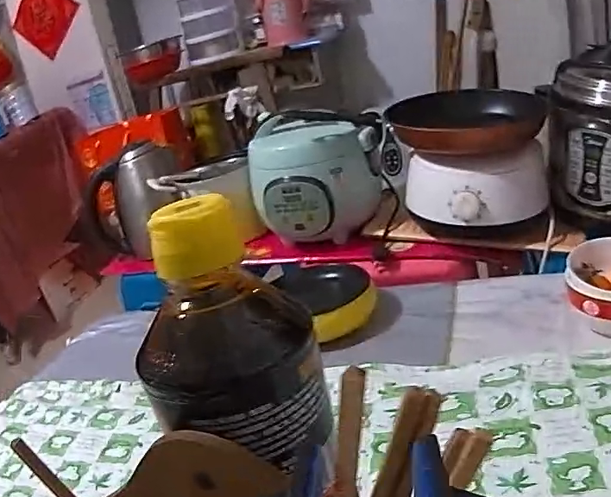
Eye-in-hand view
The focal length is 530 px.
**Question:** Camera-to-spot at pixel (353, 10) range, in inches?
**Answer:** 85.1 in

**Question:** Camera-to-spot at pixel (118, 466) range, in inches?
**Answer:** 18.2 in

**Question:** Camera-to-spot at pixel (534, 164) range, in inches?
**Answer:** 28.5 in

